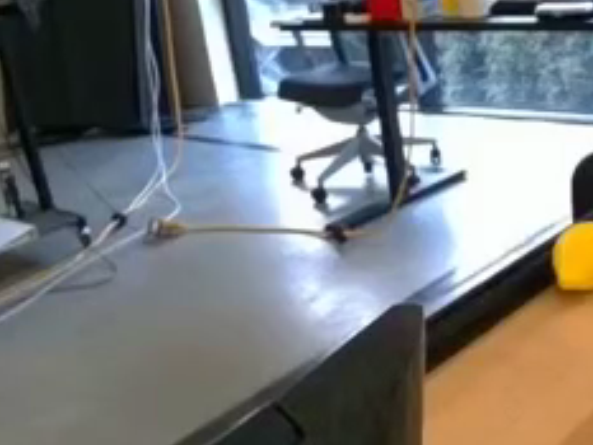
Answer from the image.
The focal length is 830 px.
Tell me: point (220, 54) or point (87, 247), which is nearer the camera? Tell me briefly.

Point (87, 247), I think.

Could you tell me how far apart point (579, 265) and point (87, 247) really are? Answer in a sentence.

They're about 256 centimetres apart.

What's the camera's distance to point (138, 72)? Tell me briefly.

409 centimetres, roughly.

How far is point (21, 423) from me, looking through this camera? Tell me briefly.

Approximately 193 centimetres.

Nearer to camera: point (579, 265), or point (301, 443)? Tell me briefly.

Should be point (301, 443).

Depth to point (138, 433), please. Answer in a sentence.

It's 180 centimetres away.

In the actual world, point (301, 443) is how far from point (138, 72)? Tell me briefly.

Best guess: 415 centimetres.

